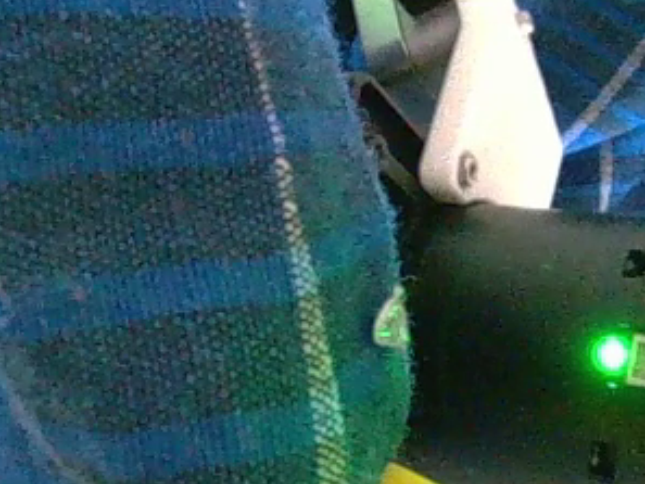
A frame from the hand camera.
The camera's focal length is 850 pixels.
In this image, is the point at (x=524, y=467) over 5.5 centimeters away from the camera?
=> yes
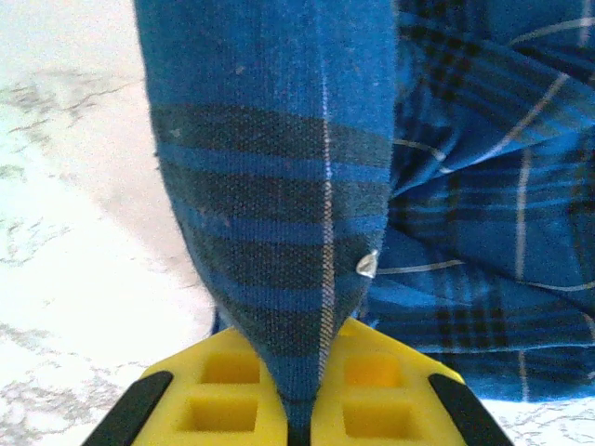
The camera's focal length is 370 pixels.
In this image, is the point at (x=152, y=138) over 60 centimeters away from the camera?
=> no
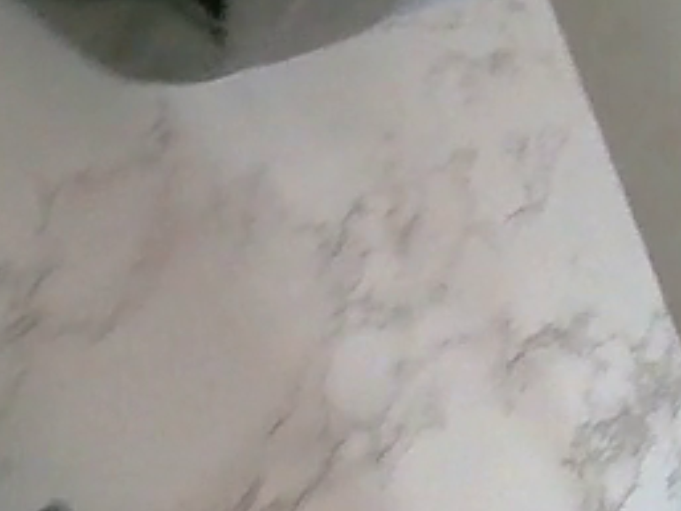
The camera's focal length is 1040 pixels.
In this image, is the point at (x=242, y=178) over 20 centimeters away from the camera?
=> yes
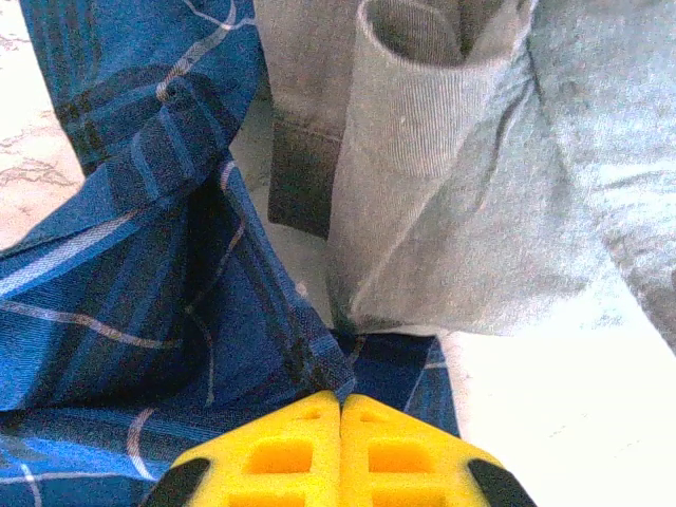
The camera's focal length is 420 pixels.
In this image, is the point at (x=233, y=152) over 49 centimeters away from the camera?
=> no
